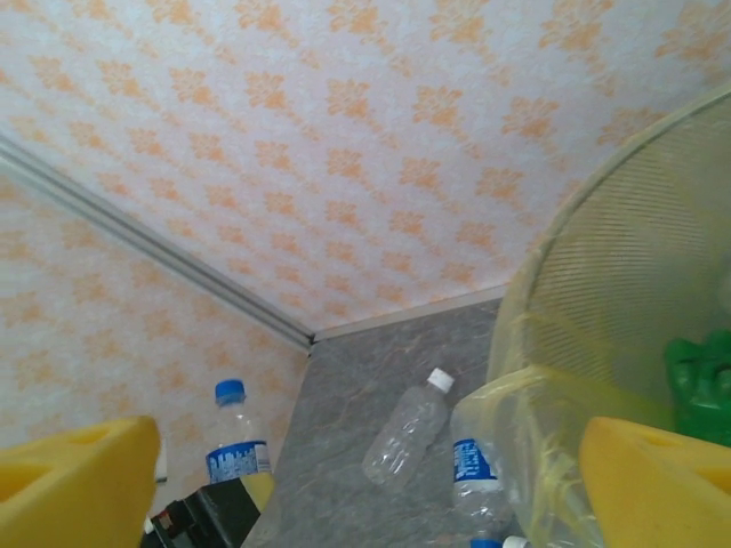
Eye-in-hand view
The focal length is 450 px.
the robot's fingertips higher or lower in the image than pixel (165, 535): Higher
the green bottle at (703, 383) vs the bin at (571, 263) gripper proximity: The bin
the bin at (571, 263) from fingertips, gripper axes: 119 mm right / 39 mm down / 170 mm forward
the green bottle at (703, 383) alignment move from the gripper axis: 218 mm right / 121 mm down
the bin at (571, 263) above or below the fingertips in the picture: Above
